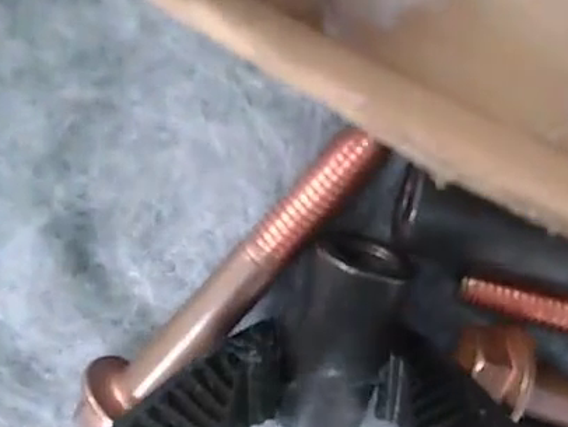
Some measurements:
- What's the distance from my viewpoint to the long copper bolt @ [244, 273]?
- 4.5 in
- Can you tell how far the point at [514, 339] is from the camera?
- 4.3 in
- Is the point at [6, 377] located more distant from the camera compared to the cardboard box @ [465, 91]? Return a boolean.
- True
- is the camera less than 5.8 in away from the upright black sleeve @ [333, 326]
Return a boolean.
- True
